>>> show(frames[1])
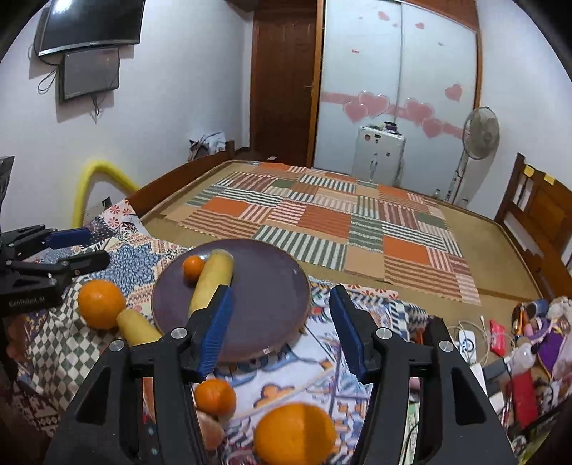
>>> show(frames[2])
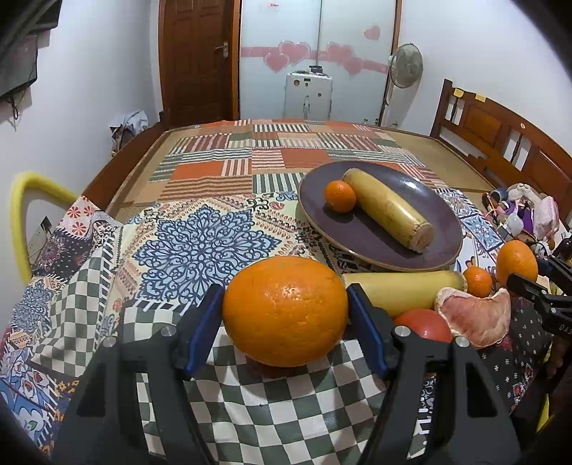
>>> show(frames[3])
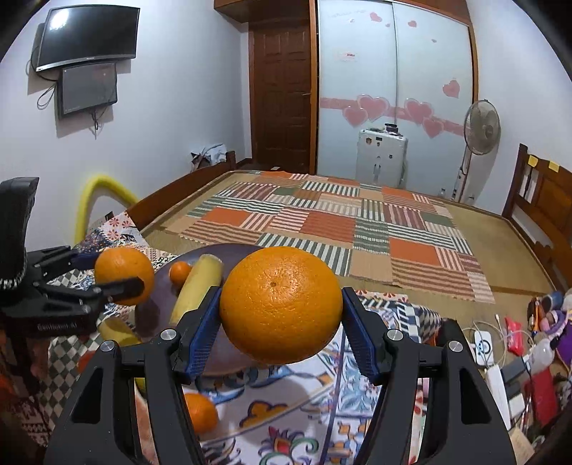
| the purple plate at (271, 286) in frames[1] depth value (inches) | 10.8 |
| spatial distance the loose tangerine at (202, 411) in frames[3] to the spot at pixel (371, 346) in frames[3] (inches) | 5.2 |
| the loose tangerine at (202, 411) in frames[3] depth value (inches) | 4.6 |
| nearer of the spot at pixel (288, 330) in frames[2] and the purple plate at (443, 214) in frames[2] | spot at pixel (288, 330) in frames[2] |
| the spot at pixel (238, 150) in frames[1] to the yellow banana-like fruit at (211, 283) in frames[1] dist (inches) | 109.8 |
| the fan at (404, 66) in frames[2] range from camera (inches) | 46.0 |
